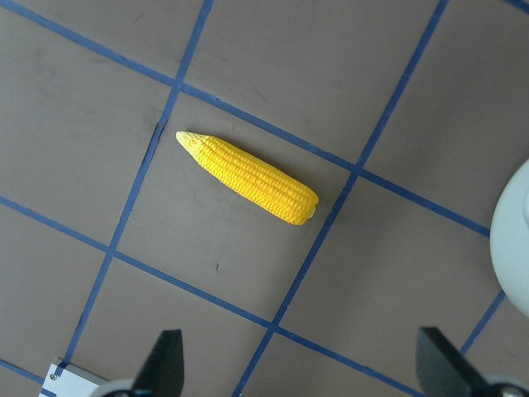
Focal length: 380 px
Question: How close are the fingertips to the corn @ (x=258, y=181), distance-wise? Spell it out.
Answer: twenty-eight centimetres

